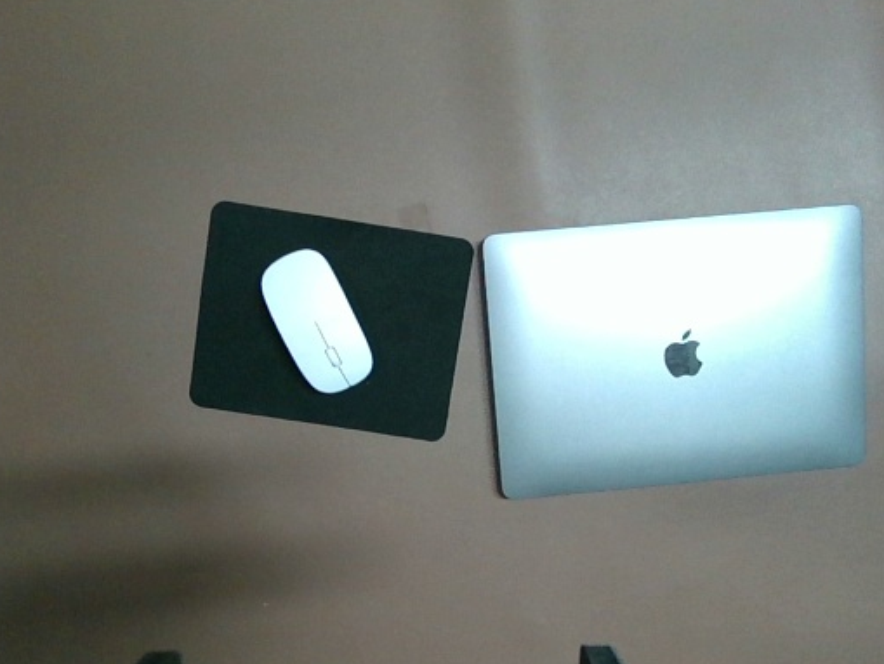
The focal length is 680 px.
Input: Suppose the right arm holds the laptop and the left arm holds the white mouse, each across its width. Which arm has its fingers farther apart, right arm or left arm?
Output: right arm
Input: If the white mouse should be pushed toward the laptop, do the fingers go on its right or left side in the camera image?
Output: left
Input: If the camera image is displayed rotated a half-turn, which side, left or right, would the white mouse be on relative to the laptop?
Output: right
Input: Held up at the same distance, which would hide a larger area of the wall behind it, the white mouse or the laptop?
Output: the laptop
